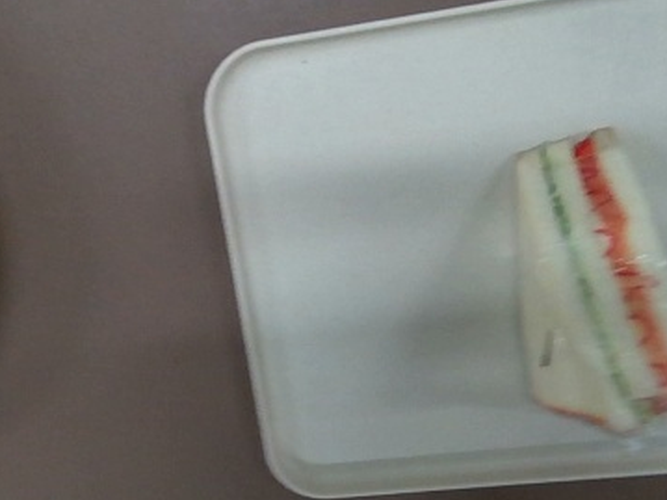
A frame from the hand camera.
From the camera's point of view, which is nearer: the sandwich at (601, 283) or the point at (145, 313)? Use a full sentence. Between the sandwich at (601, 283) and the point at (145, 313), the one that comes first in depth is the sandwich at (601, 283).
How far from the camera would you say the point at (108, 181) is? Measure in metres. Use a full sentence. The camera sees the point at (108, 181) at a depth of 0.390m.
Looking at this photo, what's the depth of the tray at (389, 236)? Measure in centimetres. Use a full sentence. The tray at (389, 236) appears at a camera distance of 39.5cm.
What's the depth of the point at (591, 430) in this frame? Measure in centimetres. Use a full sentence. Along the camera's viewing axis, the point at (591, 430) is 42.4cm out.
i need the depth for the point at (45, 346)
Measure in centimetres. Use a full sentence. In this image, the depth of the point at (45, 346) is roughly 41.8cm.
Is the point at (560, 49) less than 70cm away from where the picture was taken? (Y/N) Y
